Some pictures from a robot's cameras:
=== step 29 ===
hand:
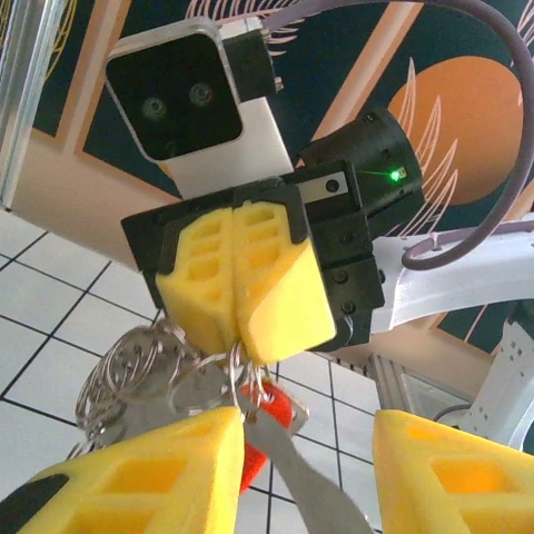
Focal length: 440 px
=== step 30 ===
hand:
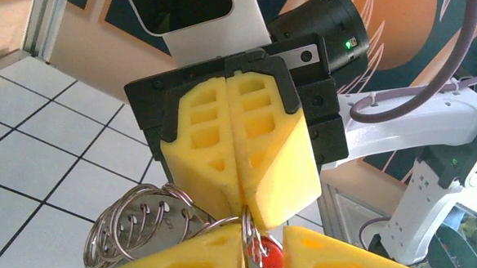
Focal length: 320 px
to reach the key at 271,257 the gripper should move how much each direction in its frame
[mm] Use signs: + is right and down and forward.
[2, 16, 7]

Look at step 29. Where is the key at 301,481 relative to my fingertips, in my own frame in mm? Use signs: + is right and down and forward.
[-1, 23, 5]

